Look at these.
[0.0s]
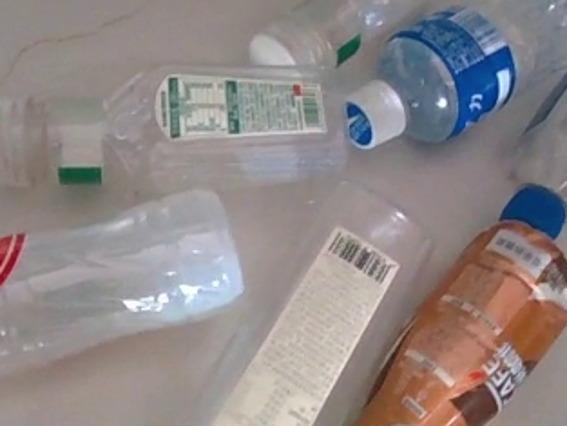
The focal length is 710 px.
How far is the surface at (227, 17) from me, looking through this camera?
~411 millimetres
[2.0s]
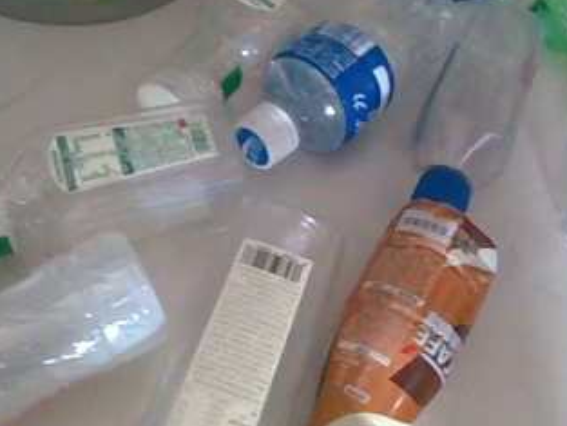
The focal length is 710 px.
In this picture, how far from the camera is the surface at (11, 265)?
~345 millimetres
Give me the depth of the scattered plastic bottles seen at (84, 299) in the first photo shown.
~278 millimetres
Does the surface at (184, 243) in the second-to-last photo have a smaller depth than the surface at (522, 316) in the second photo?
yes
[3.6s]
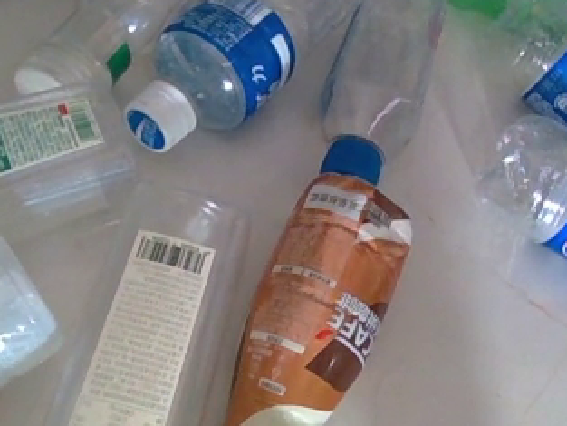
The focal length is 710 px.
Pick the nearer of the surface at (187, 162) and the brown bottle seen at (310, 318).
the brown bottle seen at (310, 318)
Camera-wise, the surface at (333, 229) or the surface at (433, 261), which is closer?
the surface at (333, 229)
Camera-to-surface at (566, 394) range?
~361 millimetres
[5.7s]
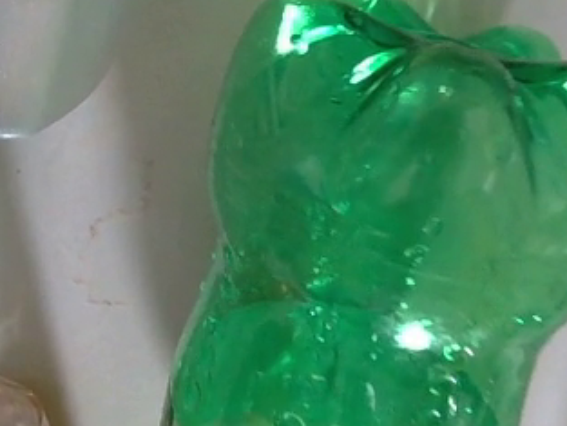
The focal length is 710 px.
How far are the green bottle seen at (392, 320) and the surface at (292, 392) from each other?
~18 millimetres
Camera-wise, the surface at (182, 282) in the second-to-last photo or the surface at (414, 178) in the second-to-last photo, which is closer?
the surface at (182, 282) in the second-to-last photo
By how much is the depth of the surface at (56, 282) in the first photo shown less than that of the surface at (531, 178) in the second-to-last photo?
95 millimetres
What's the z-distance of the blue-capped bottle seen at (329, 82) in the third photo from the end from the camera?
~375 millimetres
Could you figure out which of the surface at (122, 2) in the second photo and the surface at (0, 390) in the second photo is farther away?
the surface at (122, 2) in the second photo
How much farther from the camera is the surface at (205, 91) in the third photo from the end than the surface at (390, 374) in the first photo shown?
69 millimetres
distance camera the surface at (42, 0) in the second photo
~427 millimetres
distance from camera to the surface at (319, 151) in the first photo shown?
~325 millimetres
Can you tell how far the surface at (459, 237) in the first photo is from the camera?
~387 millimetres
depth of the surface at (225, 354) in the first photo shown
~291 millimetres
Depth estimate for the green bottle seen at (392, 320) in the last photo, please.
~93 millimetres
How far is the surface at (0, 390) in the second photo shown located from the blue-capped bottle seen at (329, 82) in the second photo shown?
~214 millimetres
